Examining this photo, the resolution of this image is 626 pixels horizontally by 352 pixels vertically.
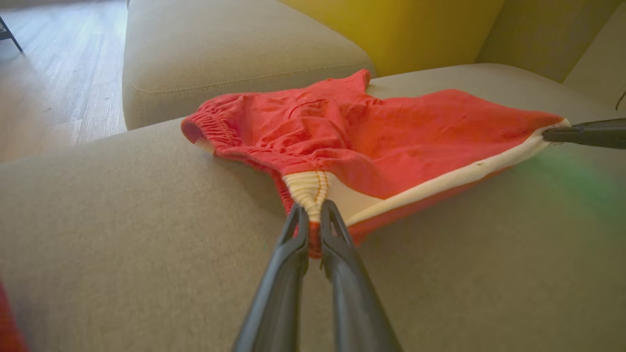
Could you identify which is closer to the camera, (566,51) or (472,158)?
(472,158)

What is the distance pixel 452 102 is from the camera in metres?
0.26

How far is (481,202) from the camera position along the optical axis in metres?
0.21

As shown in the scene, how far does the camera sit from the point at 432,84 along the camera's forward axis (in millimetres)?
395

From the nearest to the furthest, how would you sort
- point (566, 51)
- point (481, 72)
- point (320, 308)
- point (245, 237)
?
point (320, 308)
point (245, 237)
point (481, 72)
point (566, 51)

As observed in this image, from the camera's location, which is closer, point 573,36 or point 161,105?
point 161,105

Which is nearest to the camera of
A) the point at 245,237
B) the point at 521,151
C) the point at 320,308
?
the point at 320,308

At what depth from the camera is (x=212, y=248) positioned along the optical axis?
0.537 feet

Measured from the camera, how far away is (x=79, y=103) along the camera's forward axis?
1.00m

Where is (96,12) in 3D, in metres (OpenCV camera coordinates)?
(-1.963, -1.570, 2.017)

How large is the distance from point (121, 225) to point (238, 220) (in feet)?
0.28

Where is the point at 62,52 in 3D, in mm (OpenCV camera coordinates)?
(-1550, -827, 1374)

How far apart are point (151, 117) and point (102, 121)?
0.74 m

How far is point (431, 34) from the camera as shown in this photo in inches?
22.17

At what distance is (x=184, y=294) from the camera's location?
0.468 feet

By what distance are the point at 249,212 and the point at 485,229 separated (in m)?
0.19

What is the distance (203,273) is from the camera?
0.498ft

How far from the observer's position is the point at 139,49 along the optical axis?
50.9cm

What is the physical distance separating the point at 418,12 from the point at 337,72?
223mm

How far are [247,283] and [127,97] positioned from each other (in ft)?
1.59

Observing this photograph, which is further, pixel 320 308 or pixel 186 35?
pixel 186 35

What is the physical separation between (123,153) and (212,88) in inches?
10.33

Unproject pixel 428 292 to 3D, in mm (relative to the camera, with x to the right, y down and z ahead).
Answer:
(74, 69, 153)
